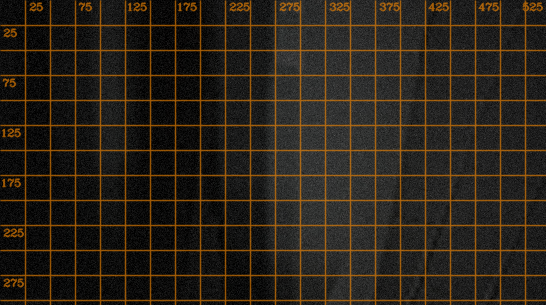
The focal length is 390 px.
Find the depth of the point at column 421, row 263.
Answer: Estimated at 47.8 cm.
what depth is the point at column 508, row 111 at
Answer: Its depth is about 42.1 cm.
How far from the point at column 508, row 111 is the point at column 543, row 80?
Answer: approx 4.5 cm
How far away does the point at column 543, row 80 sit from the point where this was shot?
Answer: Maybe 40.4 cm.
